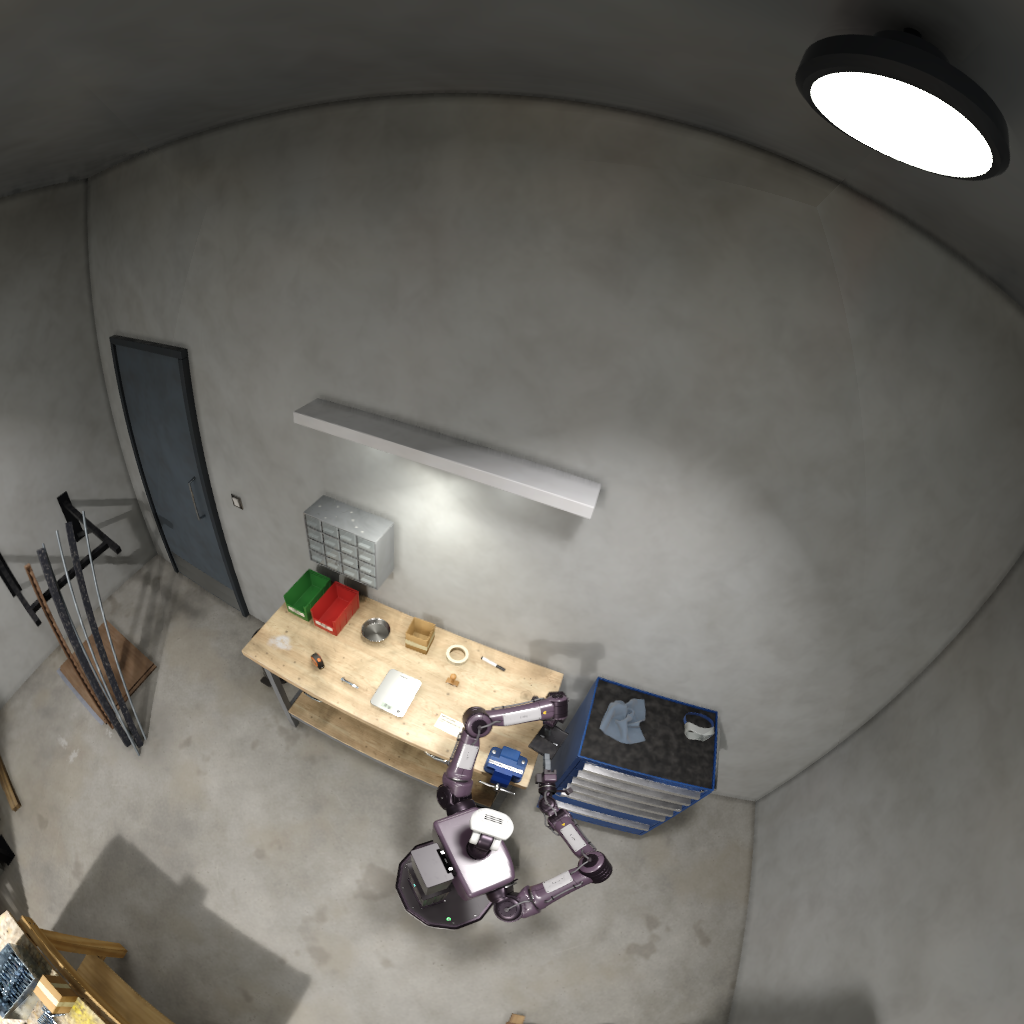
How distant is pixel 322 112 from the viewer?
1.047m

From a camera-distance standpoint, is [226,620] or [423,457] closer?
[423,457]

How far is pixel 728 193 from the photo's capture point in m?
0.919

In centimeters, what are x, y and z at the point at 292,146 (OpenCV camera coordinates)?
(-81.4, -135.5, 114.1)

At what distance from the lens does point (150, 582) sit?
298.8cm

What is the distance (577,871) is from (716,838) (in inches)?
75.94

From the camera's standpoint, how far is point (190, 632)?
276.0cm

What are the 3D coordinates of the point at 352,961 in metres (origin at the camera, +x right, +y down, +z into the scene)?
(-0.821, 2.314, 1.383)

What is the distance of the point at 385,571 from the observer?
6.682 ft

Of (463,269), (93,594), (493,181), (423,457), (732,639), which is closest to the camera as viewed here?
(493,181)

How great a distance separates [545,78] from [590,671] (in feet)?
7.614

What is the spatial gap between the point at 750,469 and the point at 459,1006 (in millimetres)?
2854

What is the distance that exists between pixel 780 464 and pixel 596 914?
252.2 centimetres

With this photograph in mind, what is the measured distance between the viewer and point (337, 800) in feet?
7.028

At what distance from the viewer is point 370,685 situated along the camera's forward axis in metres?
1.919

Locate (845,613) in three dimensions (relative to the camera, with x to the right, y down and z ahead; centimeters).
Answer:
(137.9, 42.0, 147.7)

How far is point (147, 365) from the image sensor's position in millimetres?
1946

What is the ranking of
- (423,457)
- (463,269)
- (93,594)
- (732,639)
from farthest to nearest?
1. (93,594)
2. (732,639)
3. (423,457)
4. (463,269)

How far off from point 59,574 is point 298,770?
242.6 centimetres

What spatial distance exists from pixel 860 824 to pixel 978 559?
4.624 feet

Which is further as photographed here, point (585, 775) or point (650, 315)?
point (585, 775)

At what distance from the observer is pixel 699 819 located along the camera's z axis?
2337 mm

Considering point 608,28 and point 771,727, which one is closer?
point 608,28
